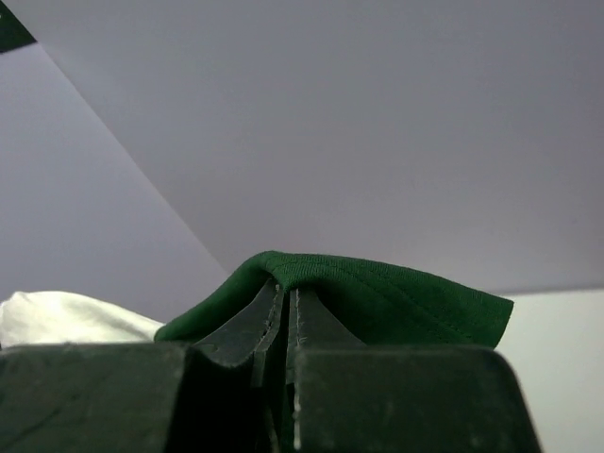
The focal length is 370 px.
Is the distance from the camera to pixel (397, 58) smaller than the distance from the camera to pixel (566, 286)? Yes
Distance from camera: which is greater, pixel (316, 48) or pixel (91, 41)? Pixel (91, 41)
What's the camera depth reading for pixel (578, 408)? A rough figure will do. 57 cm
